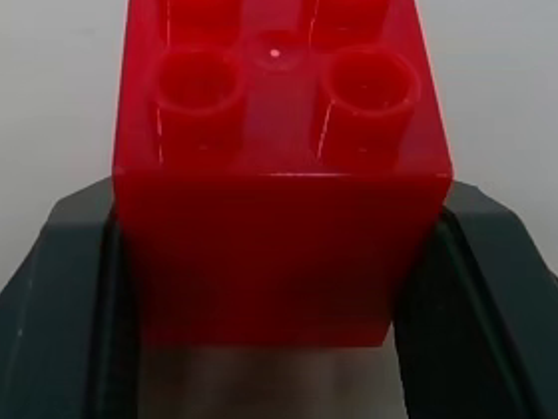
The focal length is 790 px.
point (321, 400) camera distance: 0.099 metres
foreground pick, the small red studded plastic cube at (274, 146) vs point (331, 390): the small red studded plastic cube at (274, 146)
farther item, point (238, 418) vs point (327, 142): point (238, 418)
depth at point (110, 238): 0.076 metres
